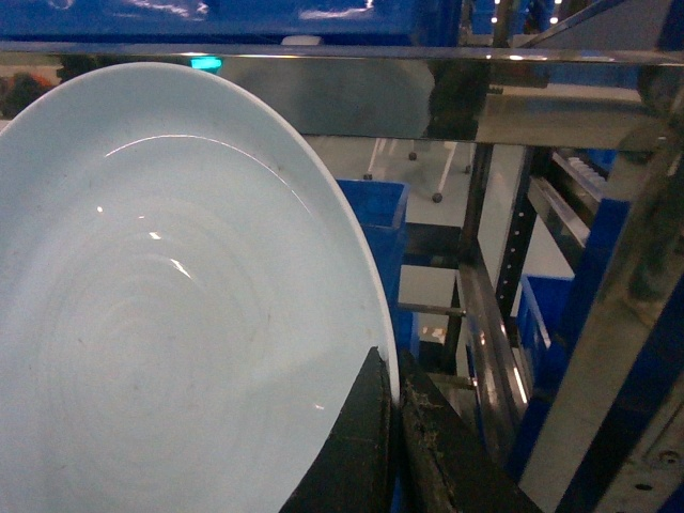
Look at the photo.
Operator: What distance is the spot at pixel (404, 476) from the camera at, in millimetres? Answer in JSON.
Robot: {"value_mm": 84}
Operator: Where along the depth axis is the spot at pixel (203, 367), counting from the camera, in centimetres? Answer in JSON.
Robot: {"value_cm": 12.6}
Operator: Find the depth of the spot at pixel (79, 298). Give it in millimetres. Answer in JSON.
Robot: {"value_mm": 146}
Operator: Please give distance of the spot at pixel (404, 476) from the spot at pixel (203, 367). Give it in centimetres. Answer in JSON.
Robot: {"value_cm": 6.9}
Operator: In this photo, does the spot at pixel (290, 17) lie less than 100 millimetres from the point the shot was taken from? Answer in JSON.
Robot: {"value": false}
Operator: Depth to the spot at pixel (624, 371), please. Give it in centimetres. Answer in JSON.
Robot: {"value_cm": 25.0}
